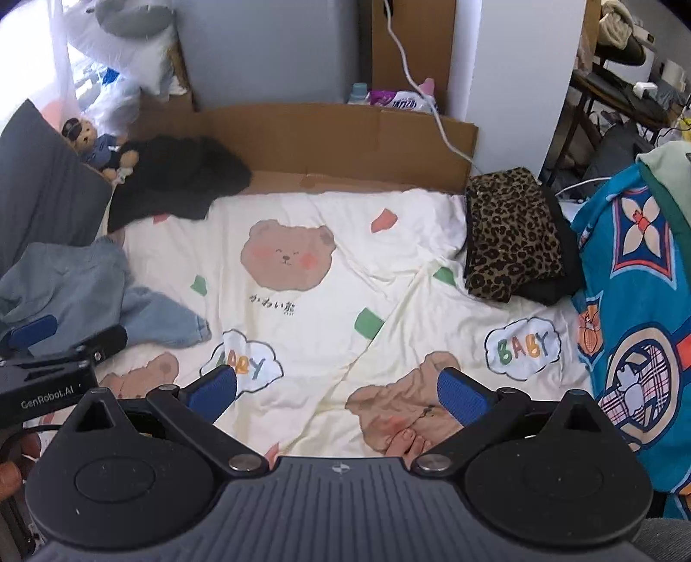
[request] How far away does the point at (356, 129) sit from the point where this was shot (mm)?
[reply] 742 millimetres
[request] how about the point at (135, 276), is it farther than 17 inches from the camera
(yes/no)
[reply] Yes
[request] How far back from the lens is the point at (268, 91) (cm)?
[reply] 73.6 centimetres
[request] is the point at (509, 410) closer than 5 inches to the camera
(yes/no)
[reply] Yes
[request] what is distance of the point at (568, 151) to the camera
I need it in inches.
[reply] 33.2 inches
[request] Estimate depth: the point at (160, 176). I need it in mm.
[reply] 786 millimetres
